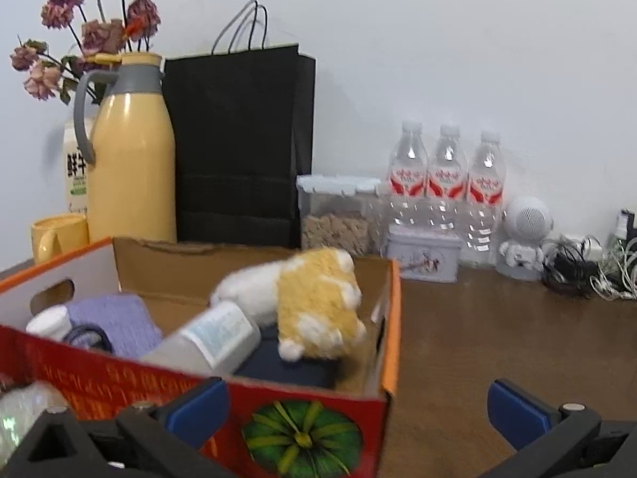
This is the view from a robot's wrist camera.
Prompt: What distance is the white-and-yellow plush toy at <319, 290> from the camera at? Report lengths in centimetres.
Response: Looking through the camera, the white-and-yellow plush toy at <319, 290> is about 25.3 centimetres away.

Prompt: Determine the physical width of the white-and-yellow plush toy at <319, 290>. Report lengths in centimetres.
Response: To grasp the white-and-yellow plush toy at <319, 290>, the gripper must open about 5.6 centimetres.

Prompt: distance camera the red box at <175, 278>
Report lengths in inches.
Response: The distance from the camera to the red box at <175, 278> is 15.8 inches.

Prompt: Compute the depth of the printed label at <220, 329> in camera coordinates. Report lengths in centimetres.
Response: The range from the camera to the printed label at <220, 329> is 23.5 centimetres.

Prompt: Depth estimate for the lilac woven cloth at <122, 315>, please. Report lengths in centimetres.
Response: The camera sees the lilac woven cloth at <122, 315> at a depth of 28.4 centimetres.

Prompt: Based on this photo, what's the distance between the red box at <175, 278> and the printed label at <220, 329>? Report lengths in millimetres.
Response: In the real scene, the red box at <175, 278> and the printed label at <220, 329> are separated by 205 millimetres, point to point.

